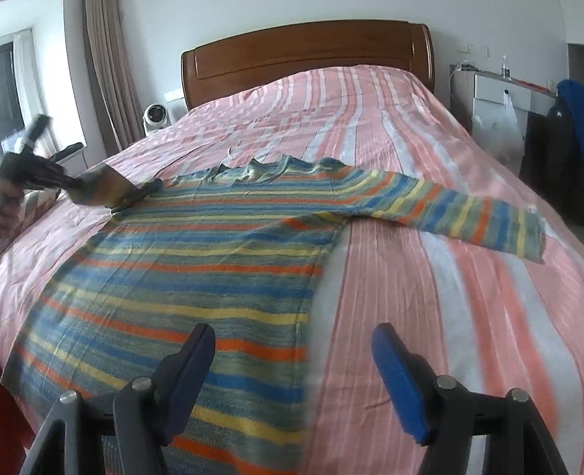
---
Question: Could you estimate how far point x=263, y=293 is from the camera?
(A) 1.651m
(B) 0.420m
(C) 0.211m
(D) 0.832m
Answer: C

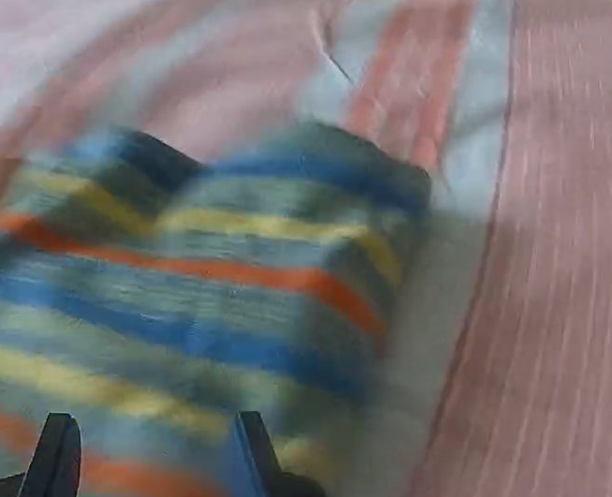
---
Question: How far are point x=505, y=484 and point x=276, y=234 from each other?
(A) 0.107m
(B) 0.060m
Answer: A

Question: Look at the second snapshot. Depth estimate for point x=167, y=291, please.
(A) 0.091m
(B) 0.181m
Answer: B

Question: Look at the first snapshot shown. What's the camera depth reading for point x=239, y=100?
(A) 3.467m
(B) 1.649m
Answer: B

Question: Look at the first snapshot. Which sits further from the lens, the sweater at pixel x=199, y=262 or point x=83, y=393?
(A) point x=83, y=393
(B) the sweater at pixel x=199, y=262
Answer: B

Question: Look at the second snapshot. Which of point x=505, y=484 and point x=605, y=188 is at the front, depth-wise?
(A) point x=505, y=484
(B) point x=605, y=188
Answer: A

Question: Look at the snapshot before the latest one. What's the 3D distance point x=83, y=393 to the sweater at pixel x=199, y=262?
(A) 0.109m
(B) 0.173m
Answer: B

